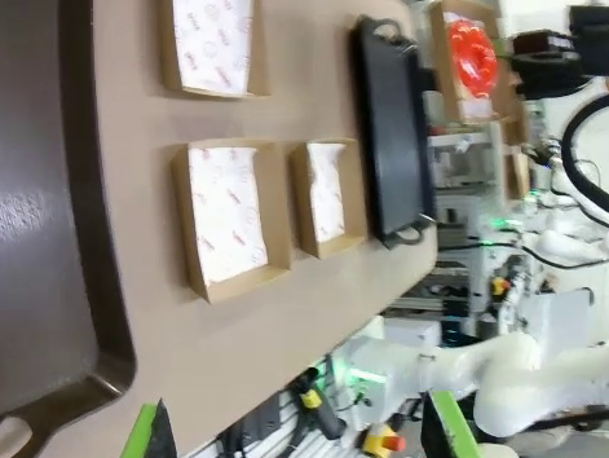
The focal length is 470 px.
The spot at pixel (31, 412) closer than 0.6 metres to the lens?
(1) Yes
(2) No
1
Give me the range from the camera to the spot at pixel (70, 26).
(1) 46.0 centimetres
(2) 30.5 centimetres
2
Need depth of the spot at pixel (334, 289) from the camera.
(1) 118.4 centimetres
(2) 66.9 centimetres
2
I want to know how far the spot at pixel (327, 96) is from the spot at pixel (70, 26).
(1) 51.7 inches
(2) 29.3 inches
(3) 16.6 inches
3
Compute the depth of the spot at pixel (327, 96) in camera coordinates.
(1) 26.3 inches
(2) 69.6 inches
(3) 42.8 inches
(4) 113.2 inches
1
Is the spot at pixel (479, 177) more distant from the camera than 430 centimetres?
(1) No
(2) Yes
1
